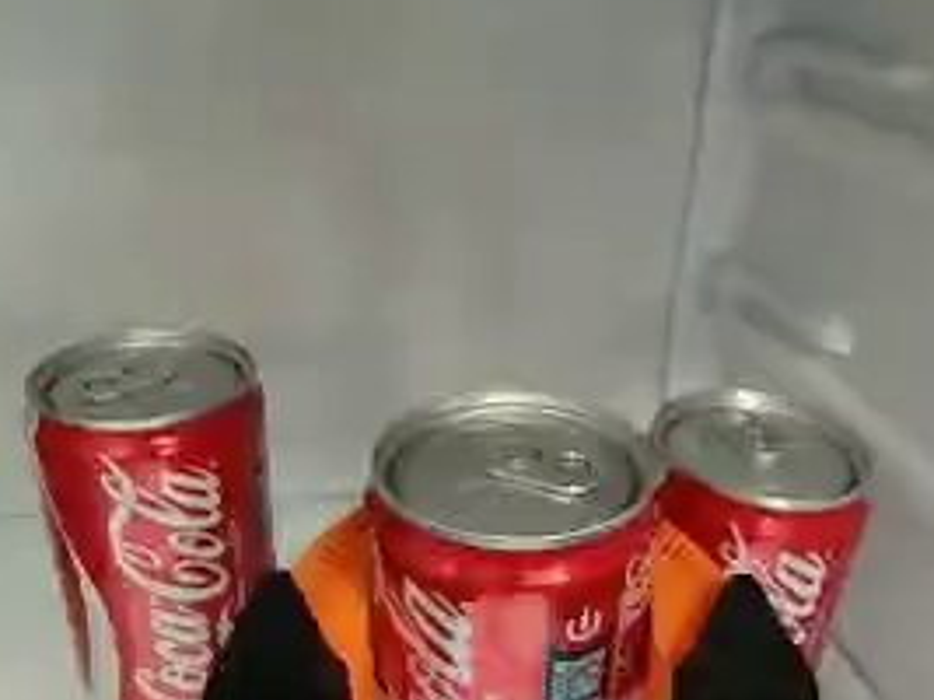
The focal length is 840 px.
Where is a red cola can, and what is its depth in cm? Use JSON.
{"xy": [760, 477], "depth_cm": 19.9}
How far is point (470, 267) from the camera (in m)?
0.360
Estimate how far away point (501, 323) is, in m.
0.374
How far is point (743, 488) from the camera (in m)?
0.195
